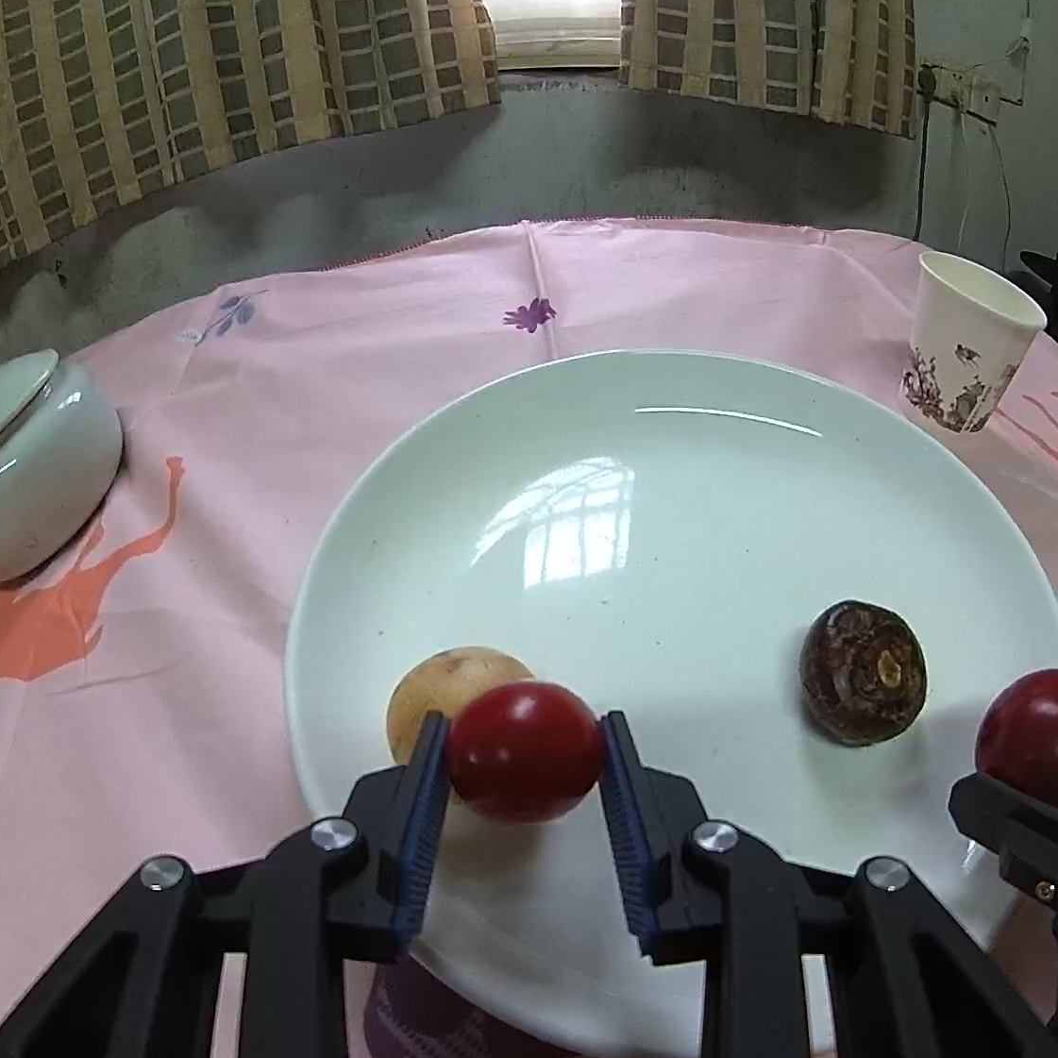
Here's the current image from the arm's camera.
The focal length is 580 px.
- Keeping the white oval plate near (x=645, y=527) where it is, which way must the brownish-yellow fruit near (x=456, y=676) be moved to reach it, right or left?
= right
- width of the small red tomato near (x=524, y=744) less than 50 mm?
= yes
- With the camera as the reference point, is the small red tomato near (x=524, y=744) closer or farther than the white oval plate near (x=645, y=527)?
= closer
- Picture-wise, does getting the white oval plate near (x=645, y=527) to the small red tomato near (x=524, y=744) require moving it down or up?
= down
